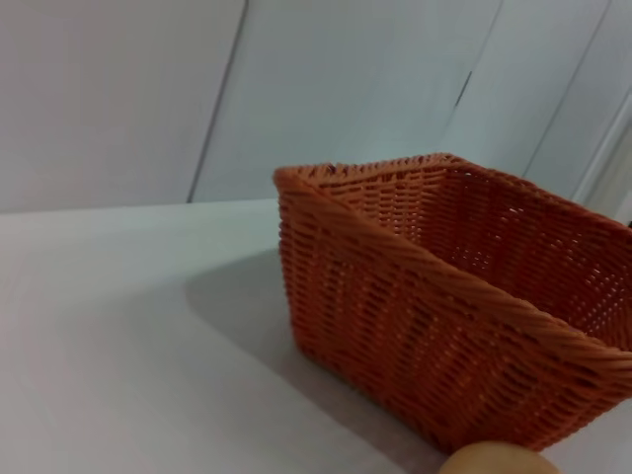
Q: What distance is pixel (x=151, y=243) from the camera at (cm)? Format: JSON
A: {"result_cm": 43.3}
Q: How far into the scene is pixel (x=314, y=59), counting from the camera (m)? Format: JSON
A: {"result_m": 0.517}
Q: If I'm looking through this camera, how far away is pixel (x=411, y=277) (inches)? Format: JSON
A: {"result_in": 11.2}
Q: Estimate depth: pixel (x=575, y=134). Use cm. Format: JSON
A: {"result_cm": 113.3}
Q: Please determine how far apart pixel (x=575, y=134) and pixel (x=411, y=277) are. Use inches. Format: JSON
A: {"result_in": 38.7}
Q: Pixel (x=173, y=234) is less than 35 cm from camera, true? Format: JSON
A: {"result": false}
